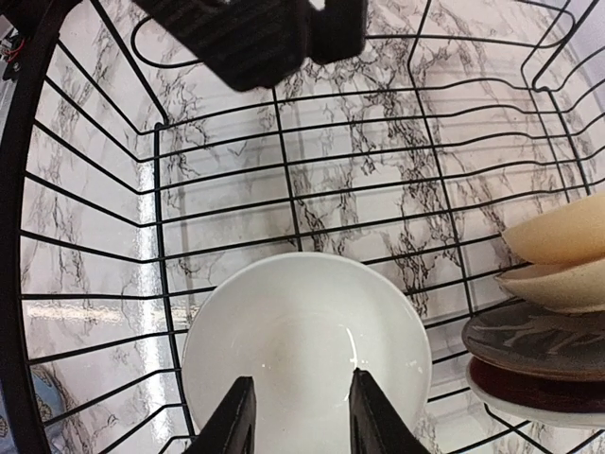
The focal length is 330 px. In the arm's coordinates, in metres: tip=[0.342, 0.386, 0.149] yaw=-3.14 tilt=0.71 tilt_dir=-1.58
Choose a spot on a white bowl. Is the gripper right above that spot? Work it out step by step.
White bowl: at (299, 319)
Going straight down, the gripper lands at: (297, 349)
Offset right in the picture ≈ 0.001 m
Offset up in the picture ≈ 0.019 m
Picture right, in the arm's axes = (cos(yaw), sin(yaw)) = (cos(-3.14), sin(-3.14)) = (-1.000, -0.002)
Picture up, in the arm's axes = (-sin(yaw), cos(yaw)) = (0.002, -1.000)
Move = offset right × picture right + offset up × picture up = 0.001 × (-1.000, -0.002) + 0.019 × (0.002, -1.000) = (-0.001, -0.019) m
Target = tip + move = (0.342, 0.386) + (-0.001, -0.019) = (0.341, 0.367) m
Length of the move = √((-0.001)² + (-0.019)²) = 0.019 m
Lined up (within 0.02 m)? 0.019 < 0.02, so yes
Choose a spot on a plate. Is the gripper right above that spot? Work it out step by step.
Plate: at (522, 338)
Going straight down, the gripper lands at: (297, 349)
Offset right in the picture ≈ 0.109 m
Offset up in the picture ≈ 0.004 m
Picture right, in the arm's axes = (cos(yaw), sin(yaw)) = (cos(-3.14), sin(-3.14)) = (-1.000, -0.002)
Picture up, in the arm's axes = (-sin(yaw), cos(yaw)) = (0.002, -1.000)
Move = offset right × picture right + offset up × picture up = 0.109 × (-1.000, -0.002) + 0.004 × (0.002, -1.000) = (-0.109, -0.004) m
Target = tip + move = (0.342, 0.386) + (-0.109, -0.004) = (0.233, 0.382) m
Length of the move = √((-0.109)² + (-0.004)²) = 0.109 m
Lined up (within 0.02 m)? 0.109 ≥ 0.02, so no
